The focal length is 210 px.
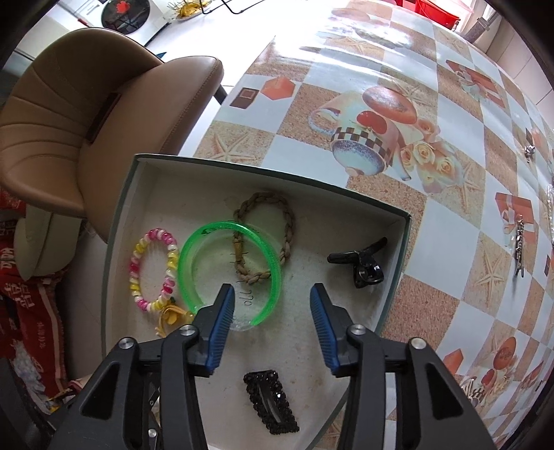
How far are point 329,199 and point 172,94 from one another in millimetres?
431

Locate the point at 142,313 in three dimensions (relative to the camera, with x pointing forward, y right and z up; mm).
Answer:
(168, -124, -73)

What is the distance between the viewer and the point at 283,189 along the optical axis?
0.139m

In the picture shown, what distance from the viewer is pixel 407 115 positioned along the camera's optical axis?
0.455 feet

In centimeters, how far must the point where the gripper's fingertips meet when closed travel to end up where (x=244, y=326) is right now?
4.0

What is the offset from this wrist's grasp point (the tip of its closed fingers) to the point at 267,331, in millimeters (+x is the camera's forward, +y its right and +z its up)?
(16, -4, -33)

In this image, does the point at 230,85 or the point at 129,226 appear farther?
the point at 230,85

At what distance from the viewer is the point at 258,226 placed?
151 millimetres

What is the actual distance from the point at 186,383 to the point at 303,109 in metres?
0.196

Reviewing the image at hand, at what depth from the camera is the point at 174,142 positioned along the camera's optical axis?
1.172ft

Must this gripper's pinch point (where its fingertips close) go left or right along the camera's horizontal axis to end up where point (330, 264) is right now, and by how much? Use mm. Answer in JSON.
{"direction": "right", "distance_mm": 39}

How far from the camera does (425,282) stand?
0.130 metres

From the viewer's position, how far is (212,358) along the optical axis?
2.75 inches

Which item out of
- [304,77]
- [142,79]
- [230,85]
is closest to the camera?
[304,77]

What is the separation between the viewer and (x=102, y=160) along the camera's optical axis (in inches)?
14.69

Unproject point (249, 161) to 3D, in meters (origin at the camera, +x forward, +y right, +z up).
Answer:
(0.163, -0.018, 0.060)

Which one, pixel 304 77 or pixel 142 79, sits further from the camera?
pixel 142 79

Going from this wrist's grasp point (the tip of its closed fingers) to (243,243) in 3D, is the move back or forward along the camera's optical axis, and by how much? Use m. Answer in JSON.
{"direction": "forward", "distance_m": 0.023}

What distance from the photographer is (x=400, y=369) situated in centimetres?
6.2

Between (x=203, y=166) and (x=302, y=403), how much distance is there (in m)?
0.201

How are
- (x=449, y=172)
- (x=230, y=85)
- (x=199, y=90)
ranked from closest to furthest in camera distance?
(x=449, y=172) < (x=199, y=90) < (x=230, y=85)

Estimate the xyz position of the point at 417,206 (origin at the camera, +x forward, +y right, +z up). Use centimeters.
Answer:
(13.5, 11.2, 2.3)

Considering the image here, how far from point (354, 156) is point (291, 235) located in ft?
0.260

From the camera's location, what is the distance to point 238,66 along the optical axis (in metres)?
0.835

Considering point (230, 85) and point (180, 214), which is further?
point (230, 85)

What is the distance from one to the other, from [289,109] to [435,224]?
6.03 inches

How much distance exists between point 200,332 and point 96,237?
1309mm
